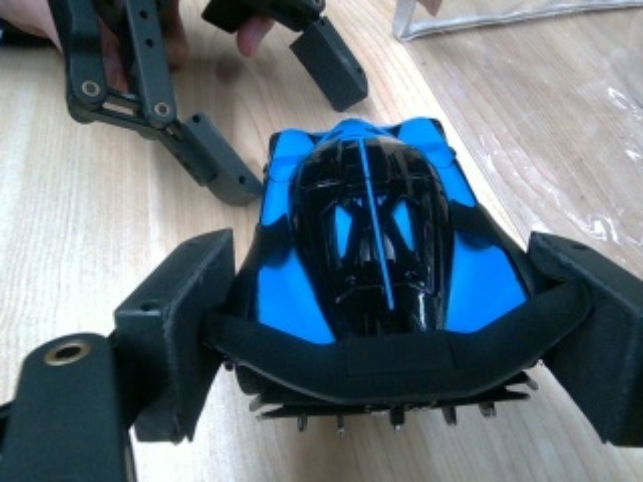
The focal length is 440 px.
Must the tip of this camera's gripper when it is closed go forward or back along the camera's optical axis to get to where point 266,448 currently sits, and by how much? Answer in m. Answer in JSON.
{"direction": "forward", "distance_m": 0.022}

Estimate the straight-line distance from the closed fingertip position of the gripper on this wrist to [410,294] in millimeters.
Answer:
28

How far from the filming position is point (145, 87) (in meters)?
0.149

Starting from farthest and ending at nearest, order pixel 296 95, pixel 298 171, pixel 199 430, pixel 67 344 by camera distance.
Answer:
pixel 296 95 > pixel 199 430 > pixel 298 171 > pixel 67 344

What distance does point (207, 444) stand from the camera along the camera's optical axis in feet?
0.443

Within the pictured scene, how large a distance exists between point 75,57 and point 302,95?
11.6 cm

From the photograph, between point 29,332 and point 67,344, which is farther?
point 29,332

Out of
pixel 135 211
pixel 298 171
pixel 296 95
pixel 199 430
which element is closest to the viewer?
pixel 298 171

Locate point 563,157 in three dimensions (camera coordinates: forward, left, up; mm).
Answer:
(205, -116, 40)

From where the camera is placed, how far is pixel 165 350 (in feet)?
0.233

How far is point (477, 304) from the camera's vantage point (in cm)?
8.4

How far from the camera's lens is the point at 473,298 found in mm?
85

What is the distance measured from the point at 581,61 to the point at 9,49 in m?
0.332

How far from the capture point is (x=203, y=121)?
0.533 feet

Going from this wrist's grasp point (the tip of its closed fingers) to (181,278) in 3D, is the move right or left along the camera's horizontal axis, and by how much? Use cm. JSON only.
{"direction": "left", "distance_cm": 3.8}

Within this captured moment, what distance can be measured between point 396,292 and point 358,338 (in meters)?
0.017

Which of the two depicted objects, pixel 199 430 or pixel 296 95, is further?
pixel 296 95

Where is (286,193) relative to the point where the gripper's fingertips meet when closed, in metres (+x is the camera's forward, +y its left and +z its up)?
(0.003, 0.021, 0.019)

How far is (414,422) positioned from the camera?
138 millimetres

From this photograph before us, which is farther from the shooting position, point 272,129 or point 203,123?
point 272,129

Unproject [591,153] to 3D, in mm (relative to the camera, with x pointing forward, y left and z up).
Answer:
(207, -131, 42)

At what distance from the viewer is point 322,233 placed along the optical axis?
94 mm

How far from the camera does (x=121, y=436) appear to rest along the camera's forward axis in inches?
2.06

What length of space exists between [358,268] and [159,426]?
0.046m

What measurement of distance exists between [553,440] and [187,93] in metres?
0.222

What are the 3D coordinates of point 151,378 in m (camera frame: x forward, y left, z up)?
(0.073, 0.028, -0.023)
